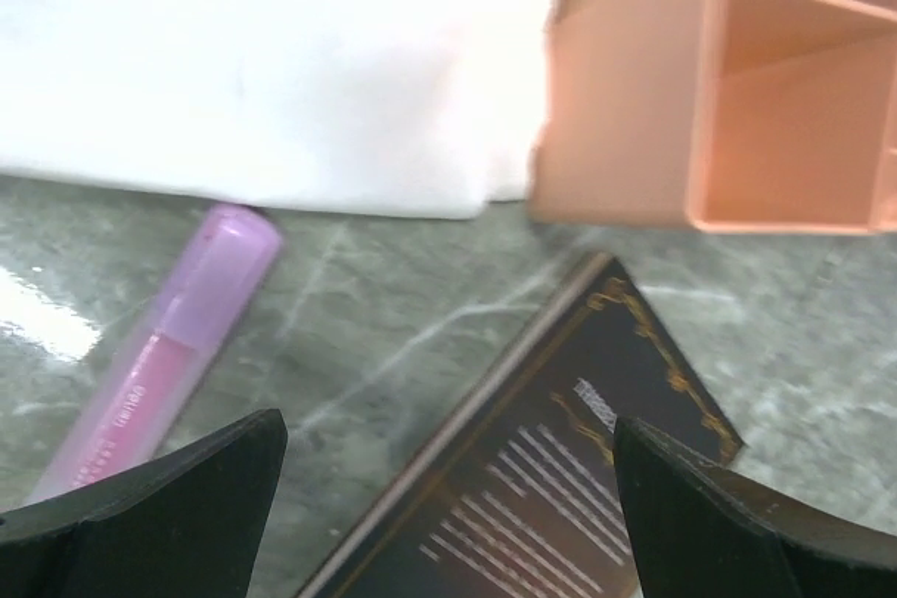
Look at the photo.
**Question:** Within 5 cm, is the end effector aimed at the pink marker? (Y/N)
**Answer:** N.

**Question:** Robot, how far forward along the approach axis is the pink marker from your fingertips? Tell me briefly.
**Answer:** 2.5 cm along the approach axis.

**Question:** Is the book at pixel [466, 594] left or right of the gripper, and by how much? Tell me briefly.
**Answer:** Looks like 0.5 cm to the right.

